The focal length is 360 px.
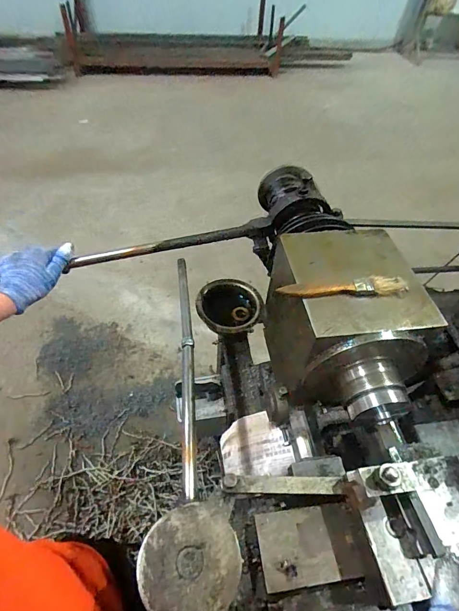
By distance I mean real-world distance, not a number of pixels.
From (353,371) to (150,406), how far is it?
3.636 feet

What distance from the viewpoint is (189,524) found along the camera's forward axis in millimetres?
370

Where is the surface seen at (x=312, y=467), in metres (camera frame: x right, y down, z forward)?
(0.103, 0.201, 0.441)

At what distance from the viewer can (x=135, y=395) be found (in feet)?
4.57

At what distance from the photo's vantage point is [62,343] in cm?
153.3

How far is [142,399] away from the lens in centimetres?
138.7

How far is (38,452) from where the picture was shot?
1.25 meters

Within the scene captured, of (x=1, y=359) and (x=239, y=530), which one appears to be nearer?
(x=239, y=530)

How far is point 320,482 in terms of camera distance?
1.292 ft

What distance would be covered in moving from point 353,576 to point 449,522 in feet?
0.36

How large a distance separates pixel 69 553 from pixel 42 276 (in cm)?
38.1

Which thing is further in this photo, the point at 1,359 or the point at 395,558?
the point at 1,359

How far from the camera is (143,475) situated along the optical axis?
1.17m

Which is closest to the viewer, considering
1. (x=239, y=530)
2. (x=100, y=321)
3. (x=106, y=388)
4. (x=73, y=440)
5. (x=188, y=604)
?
(x=188, y=604)

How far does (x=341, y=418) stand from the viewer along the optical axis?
1.694 feet

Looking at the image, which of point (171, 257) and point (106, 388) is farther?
point (171, 257)

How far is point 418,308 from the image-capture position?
407 mm

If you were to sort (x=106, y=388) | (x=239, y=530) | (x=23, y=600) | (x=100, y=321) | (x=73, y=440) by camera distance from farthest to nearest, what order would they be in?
(x=100, y=321) > (x=106, y=388) > (x=73, y=440) > (x=239, y=530) > (x=23, y=600)

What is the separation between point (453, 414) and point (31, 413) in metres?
1.35

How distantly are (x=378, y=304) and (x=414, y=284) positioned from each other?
80 millimetres

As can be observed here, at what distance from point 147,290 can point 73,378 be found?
1.786 feet

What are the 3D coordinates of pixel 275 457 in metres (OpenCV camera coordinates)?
(0.072, 0.237, 0.554)

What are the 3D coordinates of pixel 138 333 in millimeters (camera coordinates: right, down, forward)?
(-409, 125, 1586)
